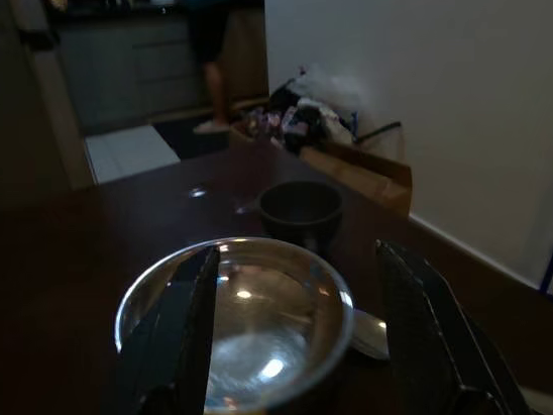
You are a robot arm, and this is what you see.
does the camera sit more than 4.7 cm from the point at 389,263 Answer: Yes
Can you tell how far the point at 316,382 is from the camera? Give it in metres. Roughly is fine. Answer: I'd say 0.24 m.
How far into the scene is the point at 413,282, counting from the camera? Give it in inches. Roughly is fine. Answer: That's 3 in.
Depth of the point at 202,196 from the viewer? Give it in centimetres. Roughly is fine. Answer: Approximately 59 cm.
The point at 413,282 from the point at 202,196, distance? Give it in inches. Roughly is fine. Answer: Roughly 20 in.
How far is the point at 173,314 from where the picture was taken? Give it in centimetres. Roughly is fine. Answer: Approximately 8 cm.
